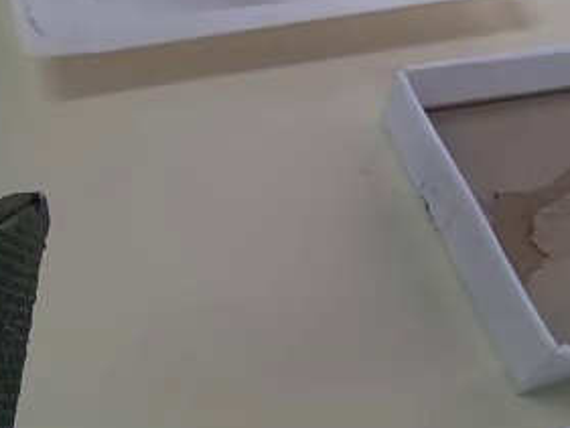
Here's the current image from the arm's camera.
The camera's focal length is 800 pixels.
Q1. The point at (x=441, y=416) and the point at (x=264, y=98): how much farther off is the second one, in metres?
A1. About 0.051 m.

Q2. Between the point at (x=270, y=242) and the point at (x=441, y=416), what's the distance, in metres?
A2. About 0.060 m.

Q3. What depth does the camera see the point at (x=546, y=189) at, in metres?
A3. About 0.234 m.

Q4. So how far away from us is the point at (x=15, y=258) in this picture, in metres?
A4. About 0.089 m.

Q5. how far away is the point at (x=270, y=242) from the camera in this shot
(in metres)
A5. About 0.210 m.

Q6. What's the camera's distance to the point at (x=329, y=43), in metres?
A6. About 0.258 m.

Q7. is the camera less than 0.6 m away from the point at (x=493, y=110)
True or false?
A7. True.

